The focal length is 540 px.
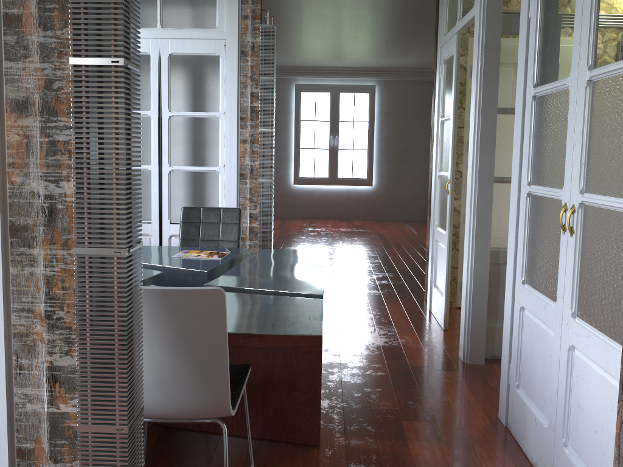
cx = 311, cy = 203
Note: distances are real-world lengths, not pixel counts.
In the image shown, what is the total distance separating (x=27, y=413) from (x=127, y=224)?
49 centimetres

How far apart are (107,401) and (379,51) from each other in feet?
27.3

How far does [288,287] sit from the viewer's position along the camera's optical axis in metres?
2.59

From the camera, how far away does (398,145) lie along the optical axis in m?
10.7

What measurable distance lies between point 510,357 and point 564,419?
581mm

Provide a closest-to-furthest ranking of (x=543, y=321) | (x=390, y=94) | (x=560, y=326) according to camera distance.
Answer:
(x=560, y=326), (x=543, y=321), (x=390, y=94)

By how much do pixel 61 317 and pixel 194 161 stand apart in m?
3.55

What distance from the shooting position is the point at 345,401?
2861 millimetres

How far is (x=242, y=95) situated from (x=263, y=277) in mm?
1913

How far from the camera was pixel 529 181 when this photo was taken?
2424 mm

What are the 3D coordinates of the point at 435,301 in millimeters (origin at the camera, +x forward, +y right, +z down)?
(4366, 1004, 799)

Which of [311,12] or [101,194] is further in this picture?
[311,12]

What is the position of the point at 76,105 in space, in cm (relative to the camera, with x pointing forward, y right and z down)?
(112, -49, -20)

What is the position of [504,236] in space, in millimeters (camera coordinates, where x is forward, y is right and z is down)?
(3437, 1228, 213)

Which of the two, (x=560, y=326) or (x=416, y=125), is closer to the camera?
(x=560, y=326)

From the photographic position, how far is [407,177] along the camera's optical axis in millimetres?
10785

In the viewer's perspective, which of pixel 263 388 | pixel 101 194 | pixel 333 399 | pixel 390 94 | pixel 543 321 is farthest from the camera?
pixel 390 94

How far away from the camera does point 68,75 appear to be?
1.14 m

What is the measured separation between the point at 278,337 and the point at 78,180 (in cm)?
103

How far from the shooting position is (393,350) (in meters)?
3.62

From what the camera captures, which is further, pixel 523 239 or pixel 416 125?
pixel 416 125

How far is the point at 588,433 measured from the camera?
1.85 metres

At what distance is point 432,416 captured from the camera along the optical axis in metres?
2.71
